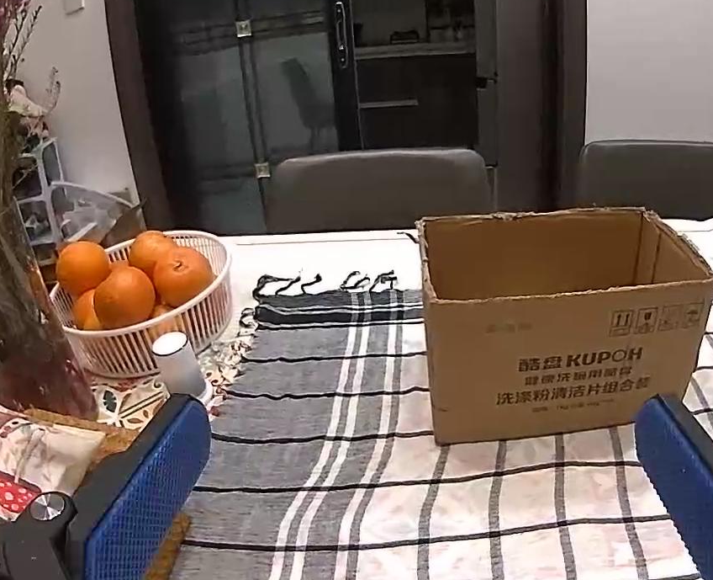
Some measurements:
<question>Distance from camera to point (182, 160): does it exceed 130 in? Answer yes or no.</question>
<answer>No</answer>
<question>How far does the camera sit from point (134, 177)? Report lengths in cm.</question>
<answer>175.6 cm</answer>
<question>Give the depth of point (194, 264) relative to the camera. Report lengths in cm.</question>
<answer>56.1 cm</answer>
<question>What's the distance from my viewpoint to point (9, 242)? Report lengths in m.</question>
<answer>0.396 m</answer>
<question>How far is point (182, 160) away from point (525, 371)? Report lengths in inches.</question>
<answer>68.7 in</answer>
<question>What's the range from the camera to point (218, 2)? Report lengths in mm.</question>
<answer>1508 mm</answer>
